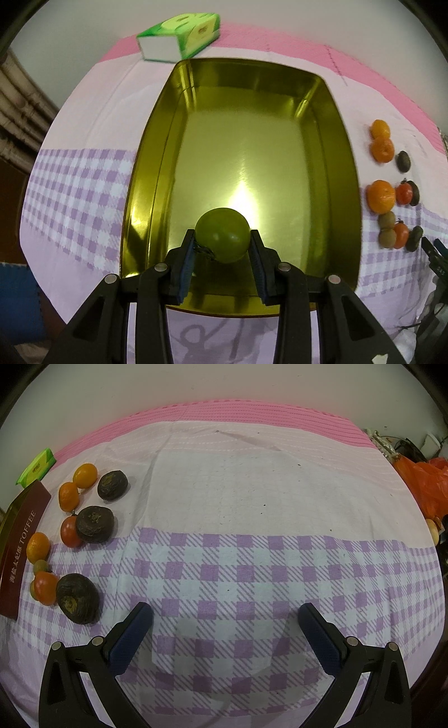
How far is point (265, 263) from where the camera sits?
0.265ft

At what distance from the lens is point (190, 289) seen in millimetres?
130

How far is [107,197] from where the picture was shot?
153 millimetres

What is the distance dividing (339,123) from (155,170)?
18.0cm

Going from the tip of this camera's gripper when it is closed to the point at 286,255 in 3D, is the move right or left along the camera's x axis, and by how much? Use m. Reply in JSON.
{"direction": "right", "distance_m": 0.057}

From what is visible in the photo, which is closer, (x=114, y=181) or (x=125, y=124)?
(x=114, y=181)

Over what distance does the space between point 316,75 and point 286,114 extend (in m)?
0.065

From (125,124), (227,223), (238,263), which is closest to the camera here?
(227,223)

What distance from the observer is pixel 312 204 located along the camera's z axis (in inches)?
6.02

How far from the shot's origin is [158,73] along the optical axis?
8.38 inches

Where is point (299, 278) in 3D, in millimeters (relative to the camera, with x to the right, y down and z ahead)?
(35, 40, 65)

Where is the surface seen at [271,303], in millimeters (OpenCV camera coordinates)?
(22, 50, 63)

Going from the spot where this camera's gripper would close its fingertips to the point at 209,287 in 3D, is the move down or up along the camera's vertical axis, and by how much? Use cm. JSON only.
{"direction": "down", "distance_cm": 4.9}

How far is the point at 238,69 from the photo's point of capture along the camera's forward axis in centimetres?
16.4

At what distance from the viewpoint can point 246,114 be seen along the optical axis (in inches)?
7.14

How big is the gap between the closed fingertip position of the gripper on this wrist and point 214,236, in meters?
0.033

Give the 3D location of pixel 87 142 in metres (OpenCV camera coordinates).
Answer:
(-0.186, -0.066, 0.176)

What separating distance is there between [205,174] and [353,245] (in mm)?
145

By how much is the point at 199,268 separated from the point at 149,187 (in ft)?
0.262

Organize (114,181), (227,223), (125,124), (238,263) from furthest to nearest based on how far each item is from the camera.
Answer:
(125,124) → (114,181) → (238,263) → (227,223)

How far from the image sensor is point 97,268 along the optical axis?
13.2 cm

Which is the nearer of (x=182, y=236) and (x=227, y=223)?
(x=227, y=223)

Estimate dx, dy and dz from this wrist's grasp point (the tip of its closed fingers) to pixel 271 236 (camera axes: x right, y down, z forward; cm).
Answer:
(4.4, 0.6, 1.4)

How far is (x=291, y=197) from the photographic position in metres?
0.155

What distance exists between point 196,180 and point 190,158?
0.024m

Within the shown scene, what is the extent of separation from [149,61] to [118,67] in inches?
3.10
